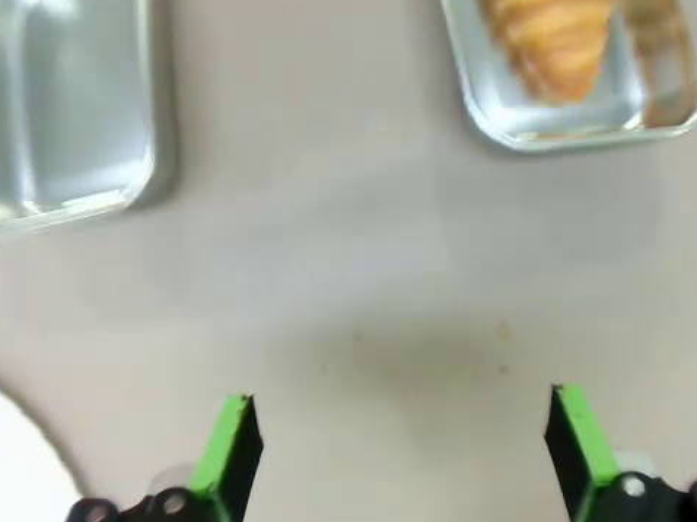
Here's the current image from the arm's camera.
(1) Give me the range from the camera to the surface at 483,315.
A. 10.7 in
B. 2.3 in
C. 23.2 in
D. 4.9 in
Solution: A
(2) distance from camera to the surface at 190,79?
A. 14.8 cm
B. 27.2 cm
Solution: B
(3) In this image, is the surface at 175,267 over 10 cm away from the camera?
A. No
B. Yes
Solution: B
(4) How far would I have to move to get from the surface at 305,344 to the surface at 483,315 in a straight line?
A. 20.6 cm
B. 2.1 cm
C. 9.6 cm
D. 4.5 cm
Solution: C
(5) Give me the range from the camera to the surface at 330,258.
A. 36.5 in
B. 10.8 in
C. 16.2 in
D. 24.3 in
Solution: B
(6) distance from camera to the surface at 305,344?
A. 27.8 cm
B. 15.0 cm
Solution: A
